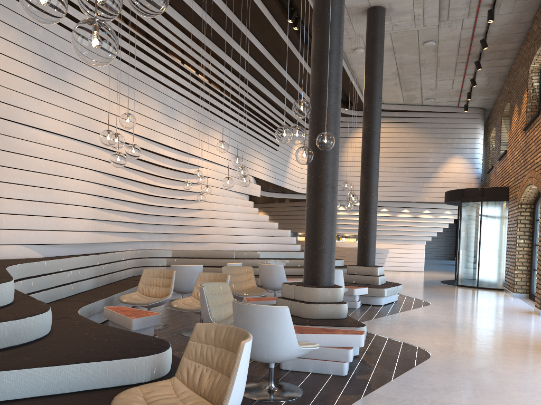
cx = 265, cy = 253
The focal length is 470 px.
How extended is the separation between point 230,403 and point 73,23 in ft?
19.8

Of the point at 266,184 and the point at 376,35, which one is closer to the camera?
the point at 376,35

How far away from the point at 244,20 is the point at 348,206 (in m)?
4.65

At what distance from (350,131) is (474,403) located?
14.9m

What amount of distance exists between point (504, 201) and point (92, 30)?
12781 mm

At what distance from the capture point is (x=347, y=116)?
17240 mm

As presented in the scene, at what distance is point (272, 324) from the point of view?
11.5 feet

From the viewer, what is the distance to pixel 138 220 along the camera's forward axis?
881cm

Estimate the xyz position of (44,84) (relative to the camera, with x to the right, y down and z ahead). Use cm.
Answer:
(-276, -212, 584)

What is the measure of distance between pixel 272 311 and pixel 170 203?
6.56m

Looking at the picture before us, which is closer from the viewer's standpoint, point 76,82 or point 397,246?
point 76,82

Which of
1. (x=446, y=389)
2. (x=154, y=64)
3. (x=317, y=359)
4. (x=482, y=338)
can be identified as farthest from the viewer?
(x=154, y=64)

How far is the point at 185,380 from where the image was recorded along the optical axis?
270 cm

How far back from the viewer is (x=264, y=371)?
4.41m

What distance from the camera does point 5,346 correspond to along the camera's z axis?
277 centimetres

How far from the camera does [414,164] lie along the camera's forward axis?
1716cm

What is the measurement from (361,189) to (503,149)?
7349 millimetres

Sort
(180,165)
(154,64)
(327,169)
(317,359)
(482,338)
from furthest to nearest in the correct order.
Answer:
(180,165), (154,64), (482,338), (327,169), (317,359)

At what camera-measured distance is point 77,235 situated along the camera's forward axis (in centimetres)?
656

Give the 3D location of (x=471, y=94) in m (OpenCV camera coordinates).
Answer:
(6.56, -5.05, 14.80)

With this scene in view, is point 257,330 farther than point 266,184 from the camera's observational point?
No

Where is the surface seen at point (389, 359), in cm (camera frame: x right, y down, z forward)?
(133, 115, 501)

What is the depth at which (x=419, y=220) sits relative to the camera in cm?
1832
